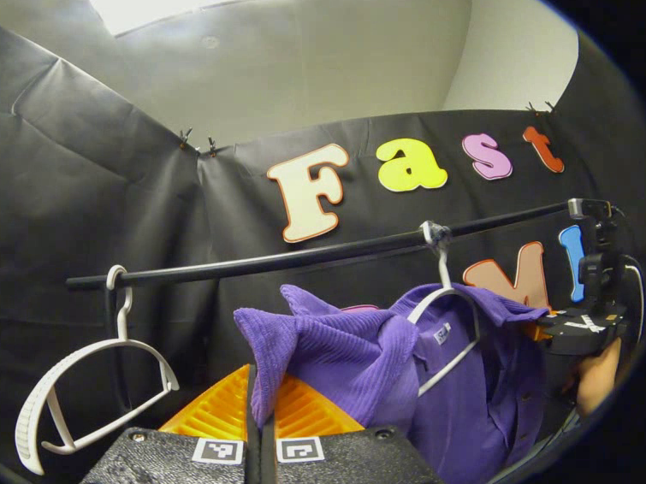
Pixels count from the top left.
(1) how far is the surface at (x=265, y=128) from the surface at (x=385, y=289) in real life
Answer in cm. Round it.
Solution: ~193 cm.
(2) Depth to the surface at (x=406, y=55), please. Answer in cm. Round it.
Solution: ~151 cm.
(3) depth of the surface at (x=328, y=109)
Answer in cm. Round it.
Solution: ~196 cm.
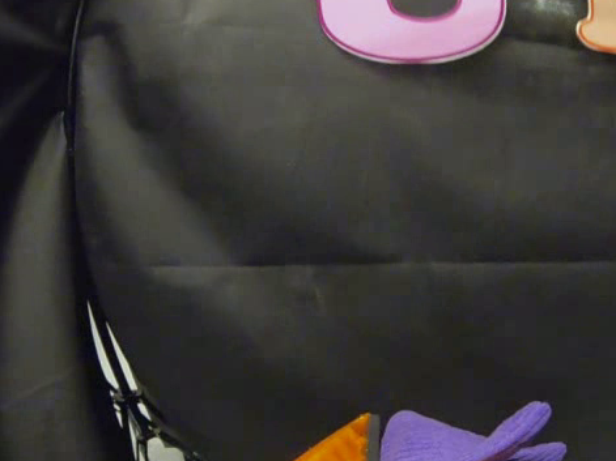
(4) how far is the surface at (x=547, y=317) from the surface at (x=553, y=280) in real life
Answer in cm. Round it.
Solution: ~6 cm.
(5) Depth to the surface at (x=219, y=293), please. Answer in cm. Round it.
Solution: ~53 cm.
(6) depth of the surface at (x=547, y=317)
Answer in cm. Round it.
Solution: ~49 cm.
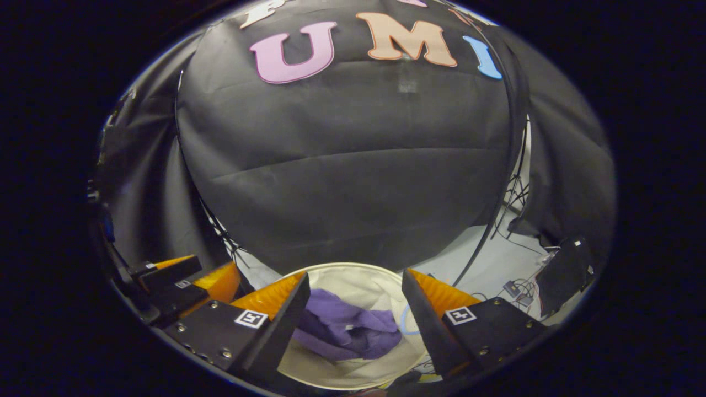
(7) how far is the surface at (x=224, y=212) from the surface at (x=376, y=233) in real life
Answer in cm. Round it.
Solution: ~57 cm.
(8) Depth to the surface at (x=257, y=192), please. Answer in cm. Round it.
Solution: ~50 cm.
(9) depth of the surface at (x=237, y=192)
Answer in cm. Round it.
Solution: ~49 cm.
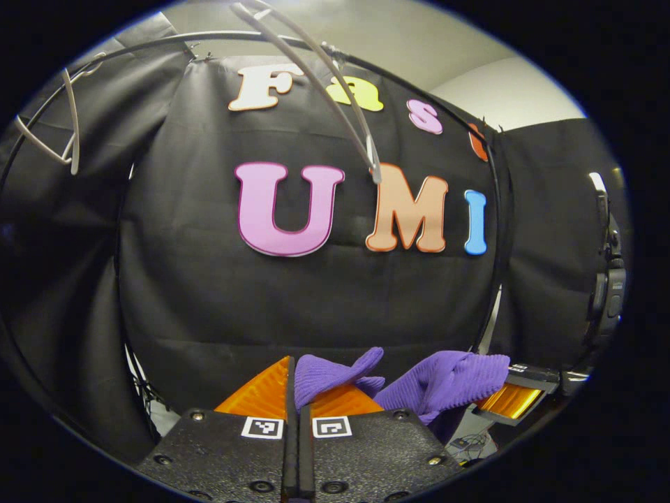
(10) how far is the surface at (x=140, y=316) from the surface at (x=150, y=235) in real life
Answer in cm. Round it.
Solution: ~25 cm.
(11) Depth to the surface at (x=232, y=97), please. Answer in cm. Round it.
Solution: ~53 cm.
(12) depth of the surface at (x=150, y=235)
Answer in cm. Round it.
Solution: ~41 cm.
